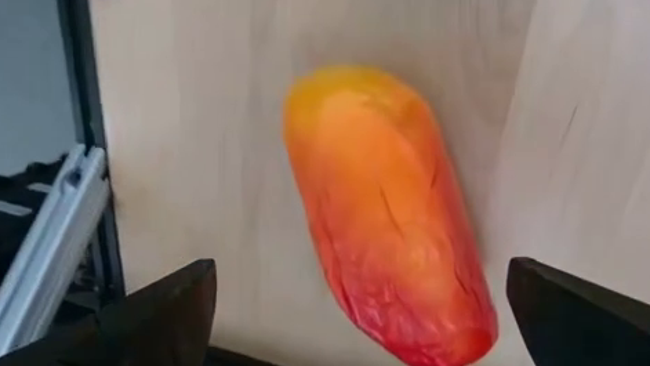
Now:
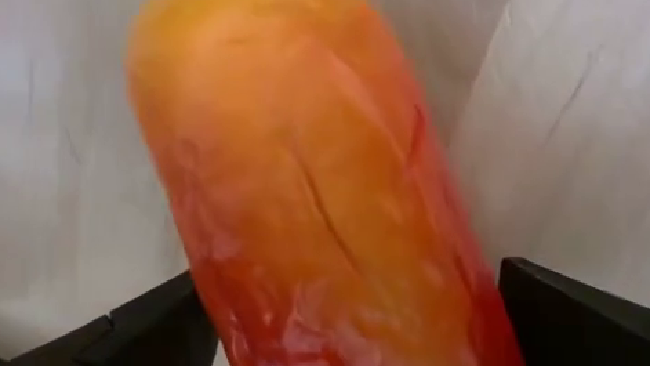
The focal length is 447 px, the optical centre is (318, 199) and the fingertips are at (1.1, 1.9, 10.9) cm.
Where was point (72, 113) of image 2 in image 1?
[250, 174]
